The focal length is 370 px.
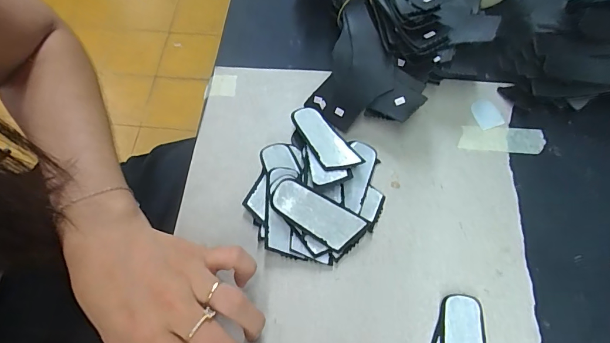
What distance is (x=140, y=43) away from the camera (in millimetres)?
1323

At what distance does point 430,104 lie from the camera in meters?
0.34

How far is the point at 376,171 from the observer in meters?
0.31

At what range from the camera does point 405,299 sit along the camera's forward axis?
0.27 metres

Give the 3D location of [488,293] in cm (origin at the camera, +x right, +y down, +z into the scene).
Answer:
(13.4, 8.9, 27.2)

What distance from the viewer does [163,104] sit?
1.25 metres

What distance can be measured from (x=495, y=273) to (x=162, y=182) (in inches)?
16.13

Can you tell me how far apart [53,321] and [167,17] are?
4.225 feet

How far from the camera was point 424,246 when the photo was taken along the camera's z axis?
0.29 meters

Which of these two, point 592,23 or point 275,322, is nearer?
point 275,322

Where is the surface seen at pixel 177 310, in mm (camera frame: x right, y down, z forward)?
(-77, 84, 225)

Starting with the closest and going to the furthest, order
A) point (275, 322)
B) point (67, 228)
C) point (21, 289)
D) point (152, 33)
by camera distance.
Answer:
point (67, 228) < point (275, 322) < point (21, 289) < point (152, 33)

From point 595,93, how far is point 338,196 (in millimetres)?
231

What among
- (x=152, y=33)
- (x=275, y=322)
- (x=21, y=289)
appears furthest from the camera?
(x=152, y=33)

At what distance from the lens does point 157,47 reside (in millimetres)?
1323

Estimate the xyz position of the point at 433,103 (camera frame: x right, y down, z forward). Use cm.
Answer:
(11.6, -6.1, 33.7)

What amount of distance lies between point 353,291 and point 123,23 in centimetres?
145.9

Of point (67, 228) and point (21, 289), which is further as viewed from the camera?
point (21, 289)

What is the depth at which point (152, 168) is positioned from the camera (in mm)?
514

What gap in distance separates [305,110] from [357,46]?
7.0 centimetres

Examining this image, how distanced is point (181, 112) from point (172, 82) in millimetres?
113

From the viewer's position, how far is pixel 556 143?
1.052 feet
